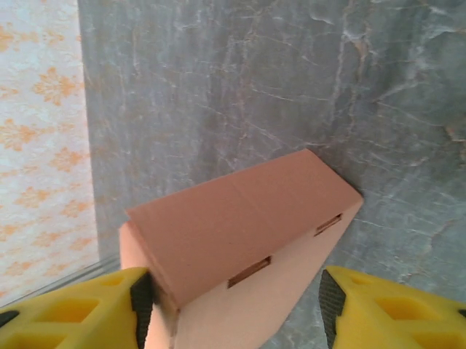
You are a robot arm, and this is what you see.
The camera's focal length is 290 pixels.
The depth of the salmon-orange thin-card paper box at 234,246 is 10 centimetres.
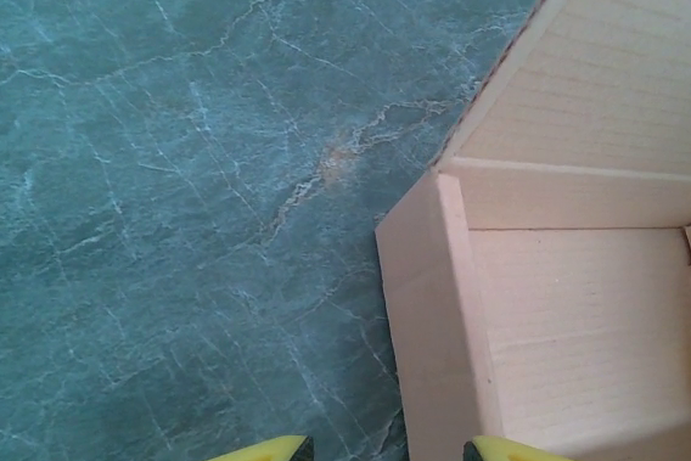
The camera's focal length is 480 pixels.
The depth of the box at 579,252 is 18 centimetres.
